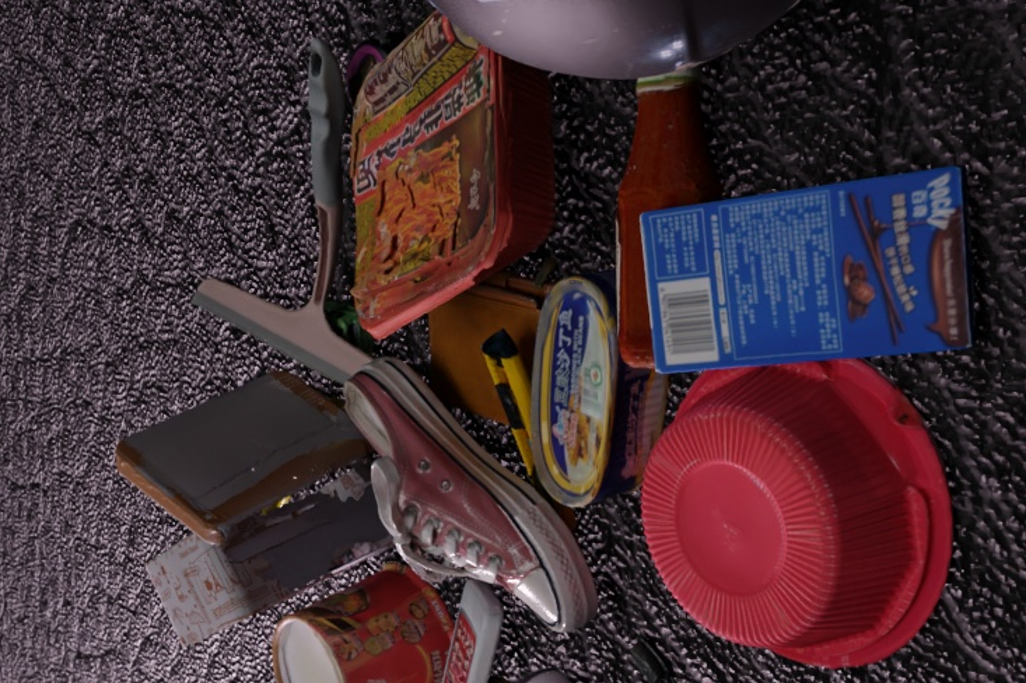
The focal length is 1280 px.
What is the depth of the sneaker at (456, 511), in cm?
88.1
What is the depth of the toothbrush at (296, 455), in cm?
113.6
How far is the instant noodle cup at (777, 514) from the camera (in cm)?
70.4
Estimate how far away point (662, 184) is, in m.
0.68
